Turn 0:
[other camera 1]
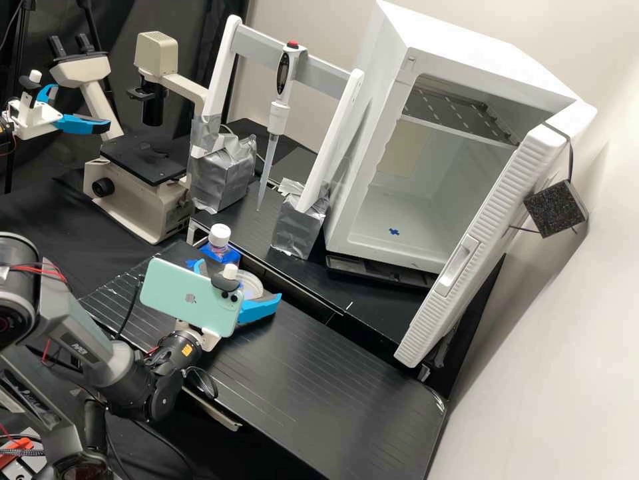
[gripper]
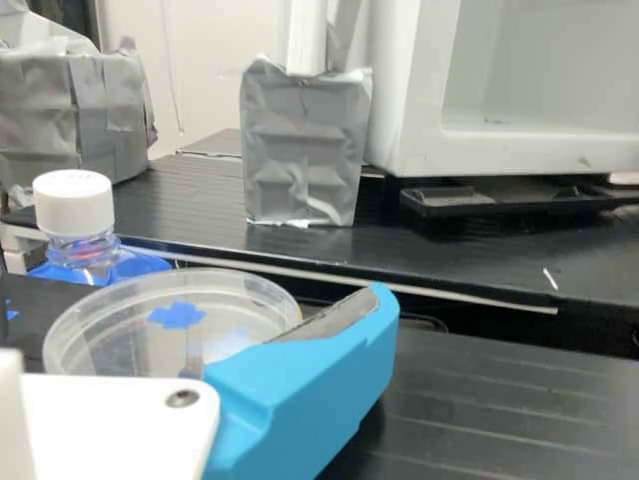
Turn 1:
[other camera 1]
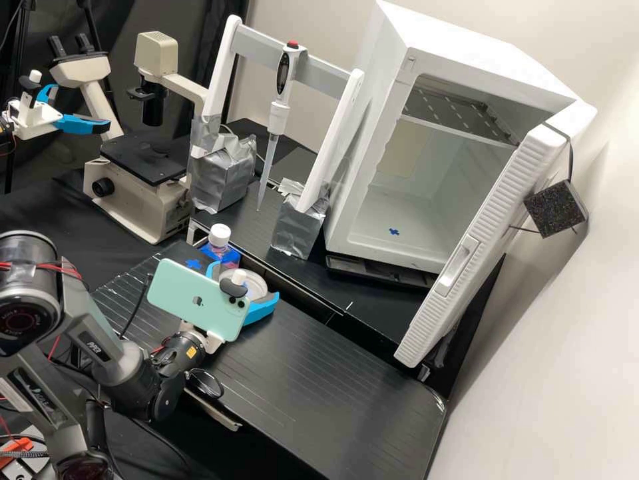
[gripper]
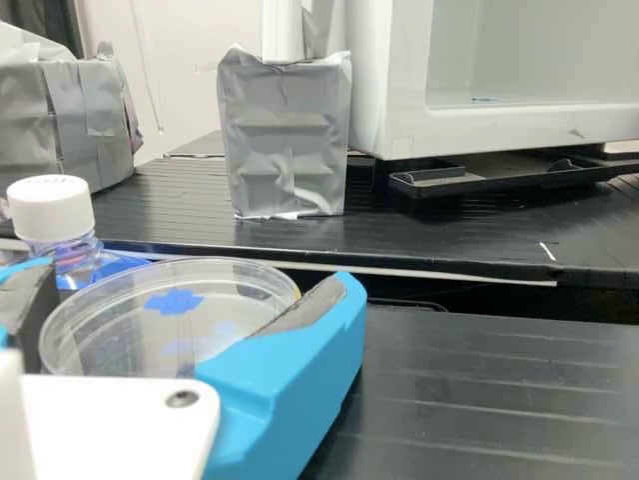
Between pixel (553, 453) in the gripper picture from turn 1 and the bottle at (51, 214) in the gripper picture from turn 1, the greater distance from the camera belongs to the bottle at (51, 214) in the gripper picture from turn 1.
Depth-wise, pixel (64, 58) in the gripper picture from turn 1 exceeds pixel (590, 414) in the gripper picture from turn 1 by nine inches.
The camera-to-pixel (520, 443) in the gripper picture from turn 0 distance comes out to six inches.
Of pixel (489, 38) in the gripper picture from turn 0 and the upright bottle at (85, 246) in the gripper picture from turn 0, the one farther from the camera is pixel (489, 38) in the gripper picture from turn 0.
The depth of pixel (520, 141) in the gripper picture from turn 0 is fifteen inches.
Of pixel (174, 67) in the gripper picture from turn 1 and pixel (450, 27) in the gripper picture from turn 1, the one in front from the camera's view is pixel (450, 27) in the gripper picture from turn 1.
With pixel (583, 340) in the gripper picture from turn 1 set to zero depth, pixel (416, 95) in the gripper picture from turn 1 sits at six inches.
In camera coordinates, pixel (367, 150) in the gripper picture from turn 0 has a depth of fifteen inches.
